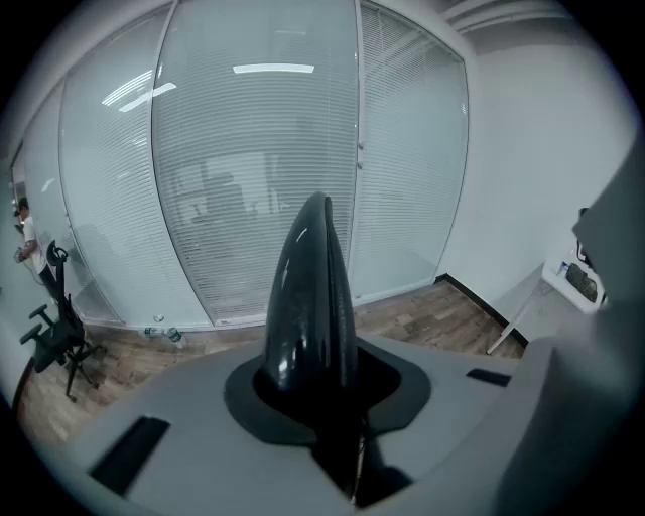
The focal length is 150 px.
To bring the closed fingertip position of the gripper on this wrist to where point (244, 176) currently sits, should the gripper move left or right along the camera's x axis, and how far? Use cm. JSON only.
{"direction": "left", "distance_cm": 40.8}

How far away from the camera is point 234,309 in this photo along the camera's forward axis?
1060mm

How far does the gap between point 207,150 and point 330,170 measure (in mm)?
656

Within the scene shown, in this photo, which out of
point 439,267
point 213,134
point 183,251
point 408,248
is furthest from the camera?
point 439,267

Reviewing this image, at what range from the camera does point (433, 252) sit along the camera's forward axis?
1.347 m

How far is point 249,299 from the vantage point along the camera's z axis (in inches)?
41.34

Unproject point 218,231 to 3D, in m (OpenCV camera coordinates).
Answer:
(-0.595, -0.159, 0.764)

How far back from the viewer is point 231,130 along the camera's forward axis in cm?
54.3

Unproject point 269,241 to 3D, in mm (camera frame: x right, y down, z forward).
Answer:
(-317, -107, 882)

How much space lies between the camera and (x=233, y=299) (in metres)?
1.013

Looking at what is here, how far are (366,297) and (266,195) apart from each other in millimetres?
1177

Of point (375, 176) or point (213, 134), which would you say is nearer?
point (213, 134)

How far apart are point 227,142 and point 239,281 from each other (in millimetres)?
830

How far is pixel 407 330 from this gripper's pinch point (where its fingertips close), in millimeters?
1330

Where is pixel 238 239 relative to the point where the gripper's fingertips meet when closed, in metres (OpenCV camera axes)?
(-0.499, -0.169, 0.711)

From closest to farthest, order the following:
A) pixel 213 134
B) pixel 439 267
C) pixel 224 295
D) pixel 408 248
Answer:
pixel 213 134 → pixel 224 295 → pixel 408 248 → pixel 439 267

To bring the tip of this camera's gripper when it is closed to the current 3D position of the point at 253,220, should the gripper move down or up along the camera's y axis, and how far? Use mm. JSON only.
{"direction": "up", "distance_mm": 272}

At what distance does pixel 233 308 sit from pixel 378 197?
132.8 cm

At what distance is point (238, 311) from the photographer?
3.546 ft

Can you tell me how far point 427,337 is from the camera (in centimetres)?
102.2

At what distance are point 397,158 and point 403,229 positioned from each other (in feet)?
1.721

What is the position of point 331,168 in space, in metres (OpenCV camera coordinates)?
(0.047, -0.502, 0.773)

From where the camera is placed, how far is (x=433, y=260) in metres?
1.407

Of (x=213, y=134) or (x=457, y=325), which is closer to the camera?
(x=213, y=134)

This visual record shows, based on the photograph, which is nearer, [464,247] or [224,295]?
[224,295]

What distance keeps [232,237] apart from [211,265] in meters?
0.251

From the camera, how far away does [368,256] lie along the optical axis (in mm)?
1141
